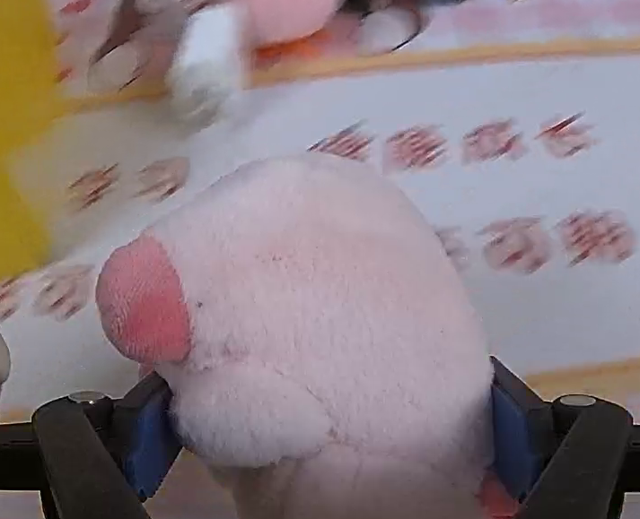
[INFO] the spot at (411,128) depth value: 32.4 cm
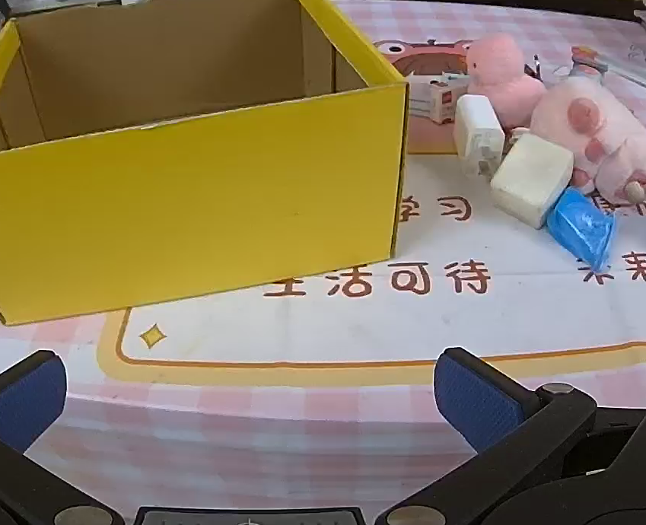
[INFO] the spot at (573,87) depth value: 35.8 cm
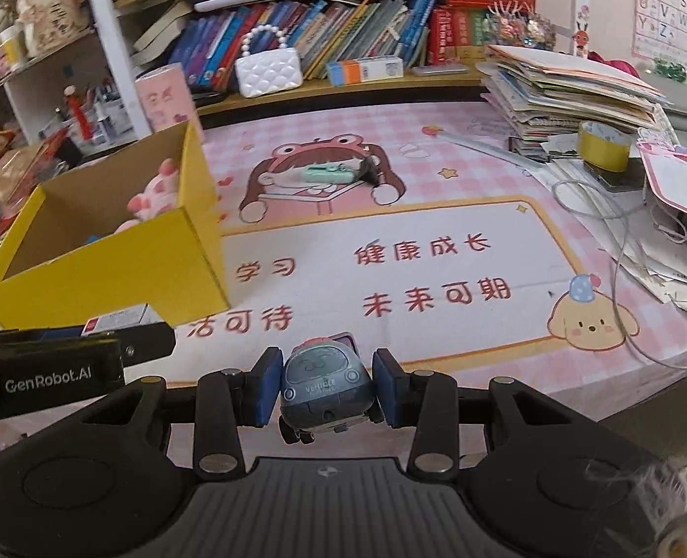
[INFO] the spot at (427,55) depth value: 67.2 cm
